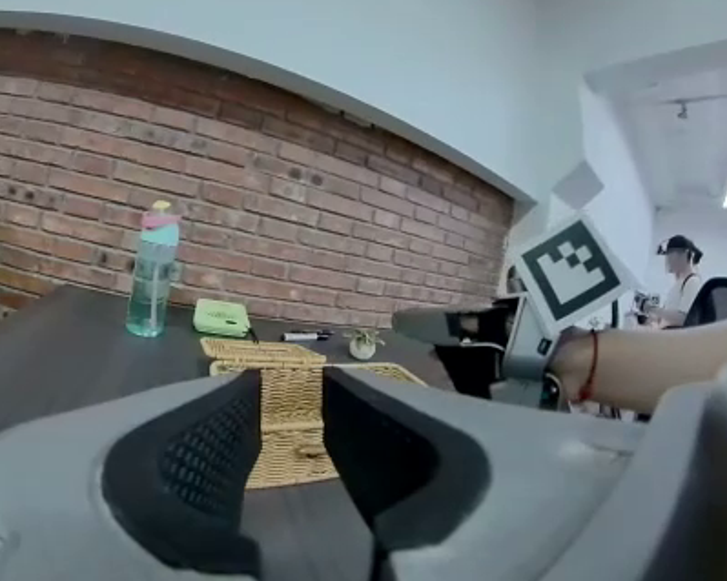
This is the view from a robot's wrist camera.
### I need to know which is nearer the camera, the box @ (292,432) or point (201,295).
box @ (292,432)

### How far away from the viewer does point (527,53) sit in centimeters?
106.9

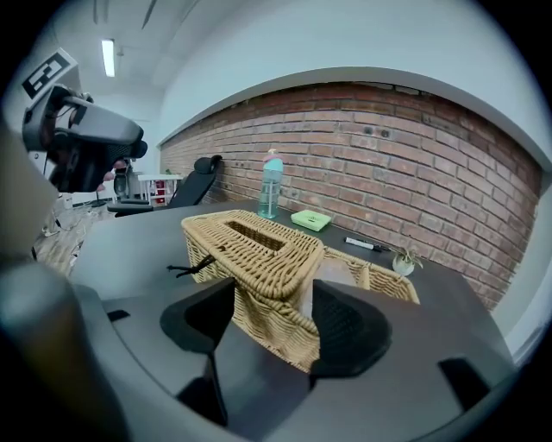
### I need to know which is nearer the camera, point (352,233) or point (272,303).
point (272,303)

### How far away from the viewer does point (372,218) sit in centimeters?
48.5

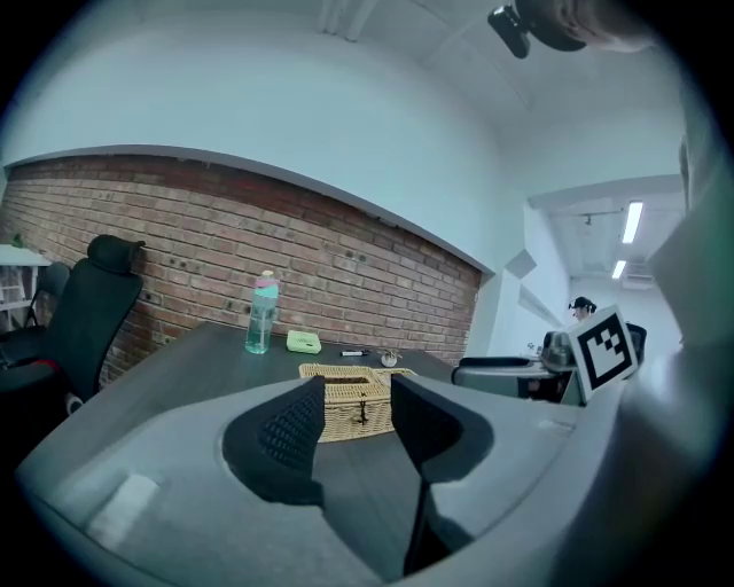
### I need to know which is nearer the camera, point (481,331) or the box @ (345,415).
box @ (345,415)

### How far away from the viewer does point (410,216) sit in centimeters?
80.9

